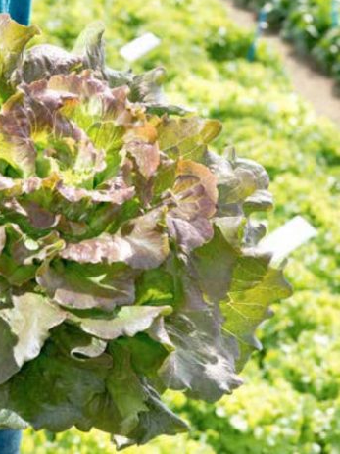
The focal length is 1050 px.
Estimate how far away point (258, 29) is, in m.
7.125
